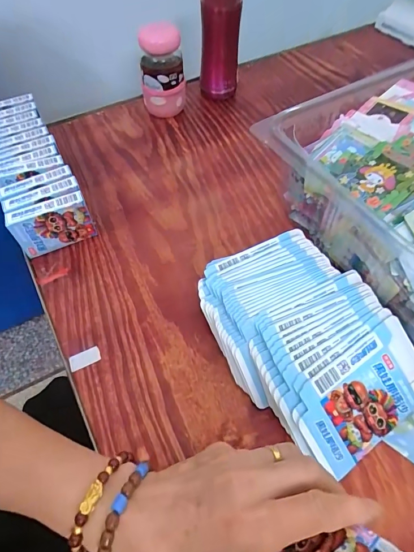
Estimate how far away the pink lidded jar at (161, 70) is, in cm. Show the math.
Opposite edges: (158, 22), (166, 118)
True size ≈ 16.1 cm
Apparent size = √((166 − 158)² + (118 − 22)²) = 96 px
Focal length ≈ 350 px
Distance = focal length × true size / apparent size = 350 × 16.1 / 96 = 58.7 cm
